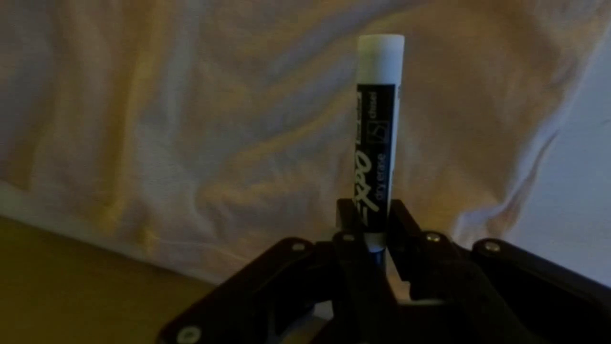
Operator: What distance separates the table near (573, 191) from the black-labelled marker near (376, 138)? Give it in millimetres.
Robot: About 171 millimetres
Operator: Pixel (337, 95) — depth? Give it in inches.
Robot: About 8.8 inches
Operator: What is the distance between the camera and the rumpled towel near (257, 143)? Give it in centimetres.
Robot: About 24.1 centimetres
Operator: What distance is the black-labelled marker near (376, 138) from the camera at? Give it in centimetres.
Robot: About 14.1 centimetres
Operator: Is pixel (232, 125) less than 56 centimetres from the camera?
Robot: Yes
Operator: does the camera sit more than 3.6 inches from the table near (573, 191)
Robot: Yes
